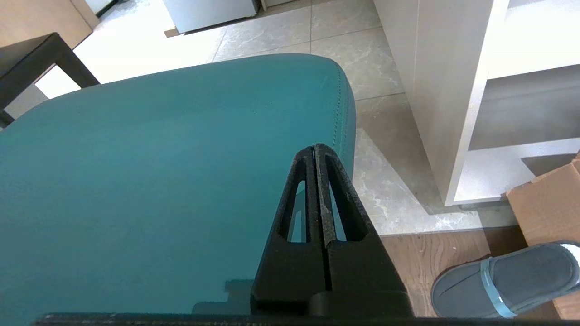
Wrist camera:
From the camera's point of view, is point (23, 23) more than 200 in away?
no
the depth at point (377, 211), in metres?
0.844
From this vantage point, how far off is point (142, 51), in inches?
86.0
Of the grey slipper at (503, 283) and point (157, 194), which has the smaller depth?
point (157, 194)
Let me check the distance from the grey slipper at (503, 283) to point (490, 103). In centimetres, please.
56.3
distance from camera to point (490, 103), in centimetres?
87.4
